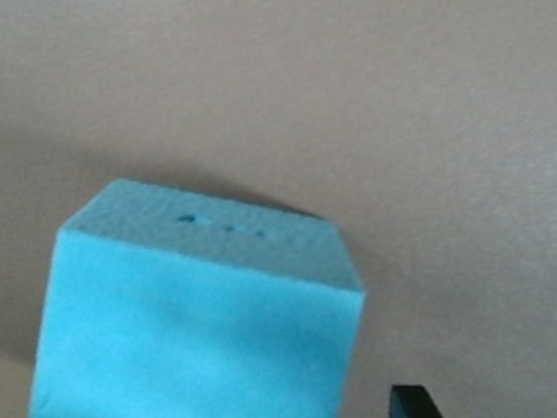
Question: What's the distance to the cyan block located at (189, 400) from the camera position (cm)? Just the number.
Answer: 13.8

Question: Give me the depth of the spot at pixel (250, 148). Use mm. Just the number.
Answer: 185

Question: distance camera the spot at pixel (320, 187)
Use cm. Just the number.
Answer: 18.8

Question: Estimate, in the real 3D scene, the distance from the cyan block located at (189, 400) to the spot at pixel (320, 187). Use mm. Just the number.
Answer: 72

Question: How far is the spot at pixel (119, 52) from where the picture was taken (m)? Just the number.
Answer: 0.178

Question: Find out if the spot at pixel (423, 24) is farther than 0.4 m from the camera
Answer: no

